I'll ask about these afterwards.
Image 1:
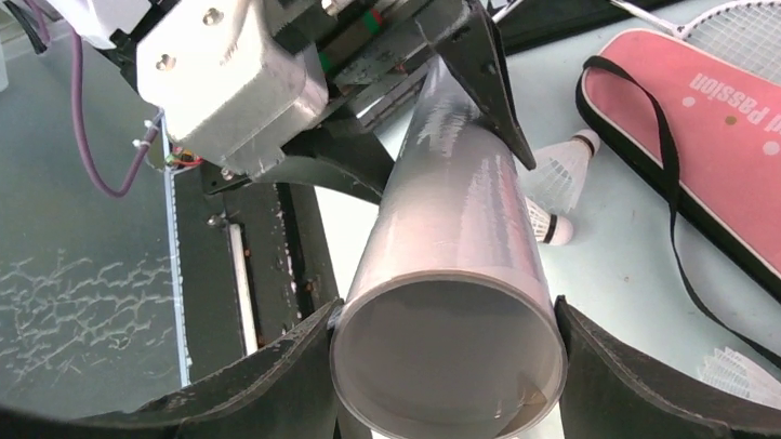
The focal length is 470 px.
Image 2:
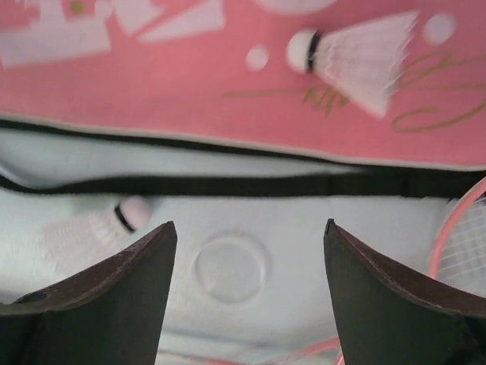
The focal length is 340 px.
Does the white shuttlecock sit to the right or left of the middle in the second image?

right

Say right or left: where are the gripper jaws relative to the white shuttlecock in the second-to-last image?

left

